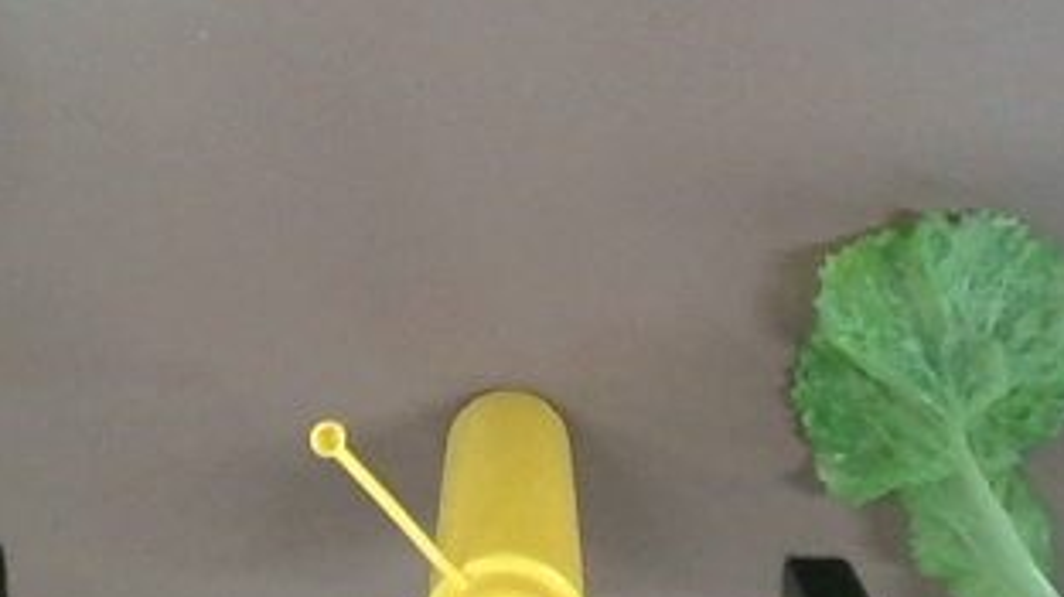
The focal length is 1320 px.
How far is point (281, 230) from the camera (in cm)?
50.5
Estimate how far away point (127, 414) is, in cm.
51.7
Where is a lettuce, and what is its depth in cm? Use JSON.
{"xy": [942, 363], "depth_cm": 48.8}
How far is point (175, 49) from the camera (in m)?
0.496
